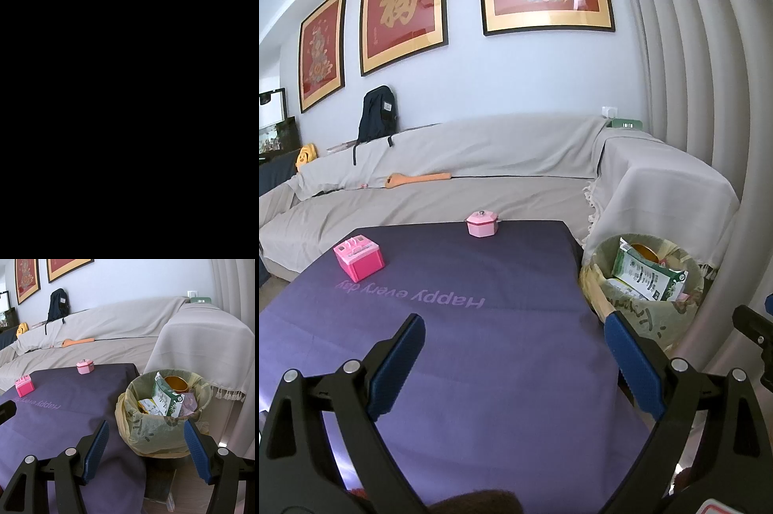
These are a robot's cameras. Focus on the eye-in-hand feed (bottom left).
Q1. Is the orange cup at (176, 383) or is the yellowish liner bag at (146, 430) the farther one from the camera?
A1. The orange cup.

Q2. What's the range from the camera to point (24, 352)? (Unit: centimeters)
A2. 169.2 cm.

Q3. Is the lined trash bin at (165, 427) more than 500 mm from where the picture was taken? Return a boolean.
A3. False

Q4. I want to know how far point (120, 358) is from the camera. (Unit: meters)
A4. 0.714 m.

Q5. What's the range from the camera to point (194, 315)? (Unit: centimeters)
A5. 44.5 cm.

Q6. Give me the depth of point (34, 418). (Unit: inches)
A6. 13.2 in.

